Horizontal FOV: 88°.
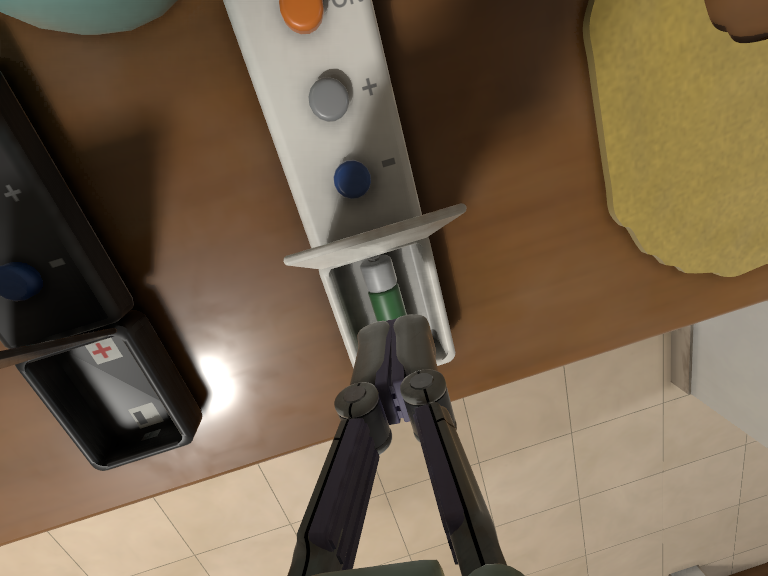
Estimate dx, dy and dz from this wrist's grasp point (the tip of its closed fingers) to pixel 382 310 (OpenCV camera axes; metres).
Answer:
(-0.005, -0.014, 0.047)

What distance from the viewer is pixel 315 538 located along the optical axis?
0.071 meters

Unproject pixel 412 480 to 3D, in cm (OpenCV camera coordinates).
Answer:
(9.5, 64.1, 131.7)

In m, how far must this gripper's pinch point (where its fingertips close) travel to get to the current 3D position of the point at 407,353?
0.014

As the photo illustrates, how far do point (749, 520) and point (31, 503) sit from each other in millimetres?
2399

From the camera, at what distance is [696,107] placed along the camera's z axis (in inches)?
6.86

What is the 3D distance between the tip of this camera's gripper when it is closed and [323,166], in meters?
0.077

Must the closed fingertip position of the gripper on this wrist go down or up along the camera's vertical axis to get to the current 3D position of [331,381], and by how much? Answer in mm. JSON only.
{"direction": "down", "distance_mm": 24}

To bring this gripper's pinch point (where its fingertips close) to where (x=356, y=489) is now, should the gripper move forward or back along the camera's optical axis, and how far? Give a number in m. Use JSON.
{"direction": "back", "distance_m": 0.042}

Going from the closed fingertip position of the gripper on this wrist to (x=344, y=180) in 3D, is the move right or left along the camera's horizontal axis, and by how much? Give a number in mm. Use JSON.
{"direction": "left", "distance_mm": 19}

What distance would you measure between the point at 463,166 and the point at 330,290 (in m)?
0.080

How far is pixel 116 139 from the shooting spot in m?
0.152

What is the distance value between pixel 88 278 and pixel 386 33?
148mm

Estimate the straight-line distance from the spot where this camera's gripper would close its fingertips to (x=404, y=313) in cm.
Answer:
5.4

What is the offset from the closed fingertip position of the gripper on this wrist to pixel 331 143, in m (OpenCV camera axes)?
(-0.023, -0.077, 0.018)

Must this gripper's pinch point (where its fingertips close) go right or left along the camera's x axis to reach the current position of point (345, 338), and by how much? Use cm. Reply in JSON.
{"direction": "left", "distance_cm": 2.1}

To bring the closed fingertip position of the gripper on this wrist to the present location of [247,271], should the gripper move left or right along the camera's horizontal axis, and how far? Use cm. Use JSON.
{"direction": "left", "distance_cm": 6.6}

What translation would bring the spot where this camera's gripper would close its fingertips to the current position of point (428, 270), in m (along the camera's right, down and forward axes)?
(0.015, -0.031, 0.042)

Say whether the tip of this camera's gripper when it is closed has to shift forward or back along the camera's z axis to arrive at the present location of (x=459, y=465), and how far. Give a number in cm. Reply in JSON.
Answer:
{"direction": "back", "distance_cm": 5.1}

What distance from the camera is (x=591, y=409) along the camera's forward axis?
4.299 feet
